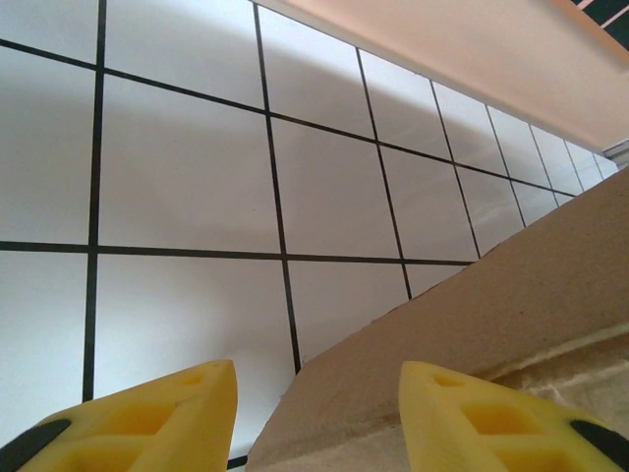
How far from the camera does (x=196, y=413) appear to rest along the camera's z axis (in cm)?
6.7

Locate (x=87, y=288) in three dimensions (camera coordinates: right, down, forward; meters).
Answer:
(-0.098, 0.022, 0.168)

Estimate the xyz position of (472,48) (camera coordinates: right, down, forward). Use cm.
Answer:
(17.3, -20.5, 41.7)

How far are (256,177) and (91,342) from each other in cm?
12.5

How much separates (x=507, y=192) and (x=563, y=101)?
239mm

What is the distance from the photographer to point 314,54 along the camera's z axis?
0.31m

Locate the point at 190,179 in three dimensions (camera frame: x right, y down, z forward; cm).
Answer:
(-6.7, -3.2, 21.2)

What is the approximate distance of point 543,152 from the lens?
1.662ft

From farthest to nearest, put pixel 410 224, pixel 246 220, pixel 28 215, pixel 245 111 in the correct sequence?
pixel 410 224 → pixel 245 111 → pixel 246 220 → pixel 28 215

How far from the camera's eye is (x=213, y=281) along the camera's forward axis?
0.658 feet

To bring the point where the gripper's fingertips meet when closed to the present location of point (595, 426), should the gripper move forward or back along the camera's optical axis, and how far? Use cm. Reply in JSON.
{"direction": "back", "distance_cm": 3.0}

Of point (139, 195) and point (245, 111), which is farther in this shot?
point (245, 111)

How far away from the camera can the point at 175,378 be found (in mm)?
80

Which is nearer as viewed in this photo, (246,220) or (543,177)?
(246,220)

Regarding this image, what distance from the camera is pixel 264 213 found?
0.23 m

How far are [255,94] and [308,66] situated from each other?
0.07 m

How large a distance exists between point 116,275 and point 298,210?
11.2 centimetres

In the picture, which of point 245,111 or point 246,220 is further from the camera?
point 245,111

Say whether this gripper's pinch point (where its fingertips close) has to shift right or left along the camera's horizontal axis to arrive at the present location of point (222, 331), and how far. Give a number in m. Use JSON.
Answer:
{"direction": "left", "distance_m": 0.046}

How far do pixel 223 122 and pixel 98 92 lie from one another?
0.07 m

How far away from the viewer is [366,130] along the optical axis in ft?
1.02

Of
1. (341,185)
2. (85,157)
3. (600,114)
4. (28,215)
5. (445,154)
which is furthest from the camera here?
(600,114)

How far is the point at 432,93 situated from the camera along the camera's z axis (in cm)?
39.4

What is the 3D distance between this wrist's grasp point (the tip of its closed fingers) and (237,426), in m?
0.11

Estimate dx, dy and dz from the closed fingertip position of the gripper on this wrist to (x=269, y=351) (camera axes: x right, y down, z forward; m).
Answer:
(-0.024, 0.026, 0.111)

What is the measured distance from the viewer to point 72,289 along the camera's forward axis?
164 millimetres

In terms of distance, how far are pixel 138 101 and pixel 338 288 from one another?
157 millimetres
